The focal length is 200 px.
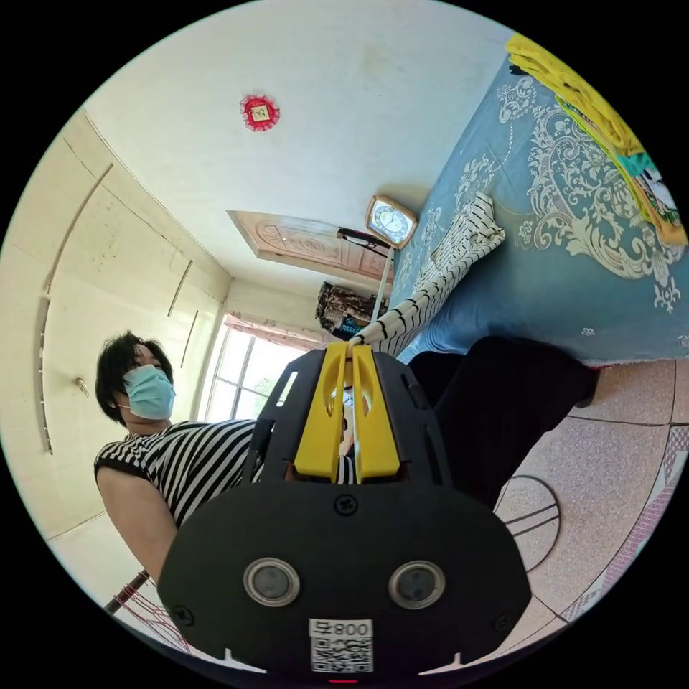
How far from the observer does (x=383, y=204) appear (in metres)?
1.15

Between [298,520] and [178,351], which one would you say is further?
[178,351]

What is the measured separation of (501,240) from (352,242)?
65.56 inches

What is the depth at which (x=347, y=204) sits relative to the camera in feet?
4.33

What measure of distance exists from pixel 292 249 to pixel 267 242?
0.36 m

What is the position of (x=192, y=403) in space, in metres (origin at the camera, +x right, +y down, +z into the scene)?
(-3.140, 1.123, 3.299)

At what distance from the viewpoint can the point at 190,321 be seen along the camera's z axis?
2.80 meters

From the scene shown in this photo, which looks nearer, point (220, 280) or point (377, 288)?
point (377, 288)

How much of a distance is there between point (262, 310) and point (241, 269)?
0.86 m

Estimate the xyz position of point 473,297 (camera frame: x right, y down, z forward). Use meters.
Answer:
(0.295, -0.118, 0.401)

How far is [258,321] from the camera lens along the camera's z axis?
352.2 cm

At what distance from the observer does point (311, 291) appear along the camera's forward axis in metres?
3.48

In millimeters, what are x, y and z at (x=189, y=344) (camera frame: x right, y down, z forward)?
(-2784, -68, 2930)

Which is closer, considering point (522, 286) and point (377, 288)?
point (522, 286)

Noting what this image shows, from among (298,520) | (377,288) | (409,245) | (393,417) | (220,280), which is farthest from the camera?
(220,280)

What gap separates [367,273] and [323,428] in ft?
8.72

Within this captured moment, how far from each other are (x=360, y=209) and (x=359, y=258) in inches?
34.27

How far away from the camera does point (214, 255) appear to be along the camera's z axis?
108.39 inches

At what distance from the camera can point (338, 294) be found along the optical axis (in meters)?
2.78

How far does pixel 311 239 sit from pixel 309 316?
1.73 metres

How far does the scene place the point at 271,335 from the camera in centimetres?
355.5

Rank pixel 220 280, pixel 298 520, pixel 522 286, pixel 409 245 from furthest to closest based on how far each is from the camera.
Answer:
pixel 220 280 > pixel 409 245 > pixel 522 286 > pixel 298 520

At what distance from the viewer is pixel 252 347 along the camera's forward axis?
3787 millimetres
